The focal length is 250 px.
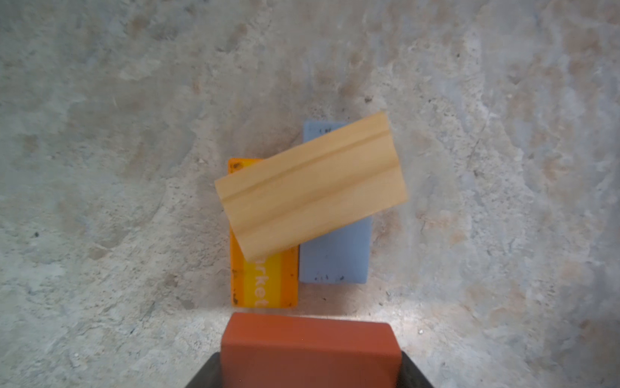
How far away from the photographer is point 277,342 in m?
0.080

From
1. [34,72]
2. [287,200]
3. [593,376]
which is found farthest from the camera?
[593,376]

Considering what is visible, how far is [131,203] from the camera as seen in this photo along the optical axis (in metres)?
0.111

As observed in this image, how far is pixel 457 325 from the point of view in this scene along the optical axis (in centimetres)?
12.4

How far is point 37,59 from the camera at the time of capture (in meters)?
0.105

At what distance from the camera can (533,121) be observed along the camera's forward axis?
118 millimetres

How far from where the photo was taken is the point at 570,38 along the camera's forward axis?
115 mm

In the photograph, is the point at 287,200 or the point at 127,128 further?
the point at 127,128

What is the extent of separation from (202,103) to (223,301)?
0.276ft

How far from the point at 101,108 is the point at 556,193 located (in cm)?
20.6

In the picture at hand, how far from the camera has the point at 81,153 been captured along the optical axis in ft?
0.356

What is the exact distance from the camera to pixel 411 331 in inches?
4.83

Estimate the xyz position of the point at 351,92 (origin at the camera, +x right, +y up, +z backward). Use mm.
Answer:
(18, 40, -112)

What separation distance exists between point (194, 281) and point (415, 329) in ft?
0.365

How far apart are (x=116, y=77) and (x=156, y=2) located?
32mm

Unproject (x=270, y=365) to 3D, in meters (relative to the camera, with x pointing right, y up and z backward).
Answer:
(-0.013, -0.054, -0.080)

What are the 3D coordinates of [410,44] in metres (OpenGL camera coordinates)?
(0.042, 0.058, -0.112)

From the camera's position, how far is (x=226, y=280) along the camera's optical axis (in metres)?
0.116

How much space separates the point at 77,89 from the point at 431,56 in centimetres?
14.8

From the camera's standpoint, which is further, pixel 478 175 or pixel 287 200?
pixel 478 175

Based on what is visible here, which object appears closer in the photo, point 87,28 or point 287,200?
point 287,200

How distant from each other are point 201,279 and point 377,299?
0.085 meters

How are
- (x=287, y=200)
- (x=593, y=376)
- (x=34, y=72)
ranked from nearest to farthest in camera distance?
(x=287, y=200)
(x=34, y=72)
(x=593, y=376)
